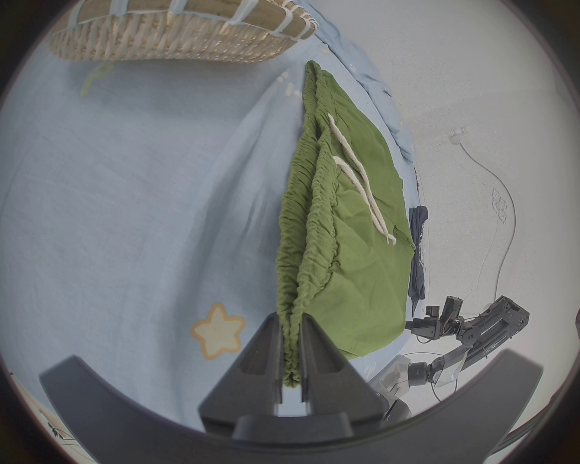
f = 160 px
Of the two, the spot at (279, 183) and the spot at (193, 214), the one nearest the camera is the spot at (193, 214).
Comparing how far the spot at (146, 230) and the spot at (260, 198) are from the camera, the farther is the spot at (260, 198).
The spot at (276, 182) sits 12.5 cm from the camera.
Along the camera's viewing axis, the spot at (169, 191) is 7.4 cm out.
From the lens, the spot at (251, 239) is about 10.6 cm away.
